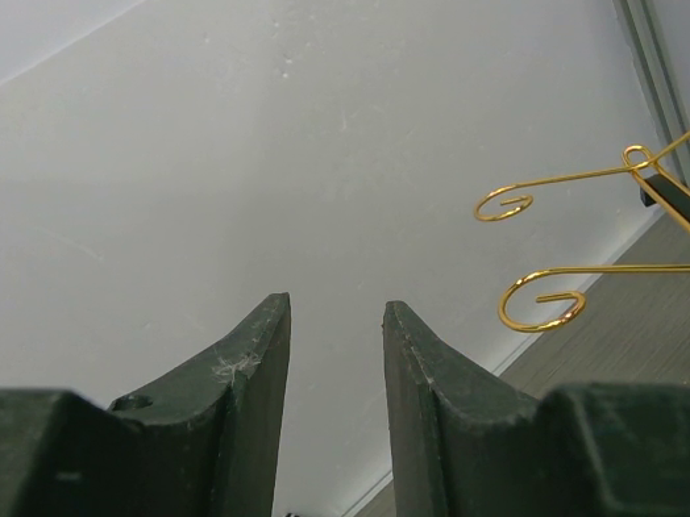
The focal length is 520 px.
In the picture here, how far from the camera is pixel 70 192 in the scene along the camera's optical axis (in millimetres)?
466

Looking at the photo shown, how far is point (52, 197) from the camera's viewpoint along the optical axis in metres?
0.461

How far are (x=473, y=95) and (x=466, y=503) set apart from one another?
611 mm

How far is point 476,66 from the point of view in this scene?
606 mm

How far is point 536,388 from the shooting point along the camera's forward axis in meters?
0.622

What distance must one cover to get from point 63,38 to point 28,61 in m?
0.035

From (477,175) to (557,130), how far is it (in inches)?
5.44

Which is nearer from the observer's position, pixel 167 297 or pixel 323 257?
pixel 167 297

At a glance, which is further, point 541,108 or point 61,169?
point 541,108

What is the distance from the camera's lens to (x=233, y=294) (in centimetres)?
54.4

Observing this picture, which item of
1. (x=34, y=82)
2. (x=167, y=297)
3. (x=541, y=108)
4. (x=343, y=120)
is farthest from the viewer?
(x=541, y=108)

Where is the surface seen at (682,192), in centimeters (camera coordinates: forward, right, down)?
(32.7, 21.6, -4.2)

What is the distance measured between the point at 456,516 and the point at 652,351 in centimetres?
60.8

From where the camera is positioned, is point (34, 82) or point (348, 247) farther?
point (348, 247)

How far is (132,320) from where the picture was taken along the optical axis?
508 mm

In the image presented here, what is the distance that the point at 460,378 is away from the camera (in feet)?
0.286

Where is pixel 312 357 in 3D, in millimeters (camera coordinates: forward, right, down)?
(593, -37, 113)

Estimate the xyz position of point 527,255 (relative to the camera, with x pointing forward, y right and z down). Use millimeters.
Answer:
(692, 244, -4)

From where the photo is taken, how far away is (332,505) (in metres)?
0.638

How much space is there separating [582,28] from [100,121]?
59.1 centimetres

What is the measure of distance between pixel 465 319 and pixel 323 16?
0.400 metres

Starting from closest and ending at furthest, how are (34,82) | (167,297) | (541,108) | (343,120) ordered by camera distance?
1. (34,82)
2. (167,297)
3. (343,120)
4. (541,108)

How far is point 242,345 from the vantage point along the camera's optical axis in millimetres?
103
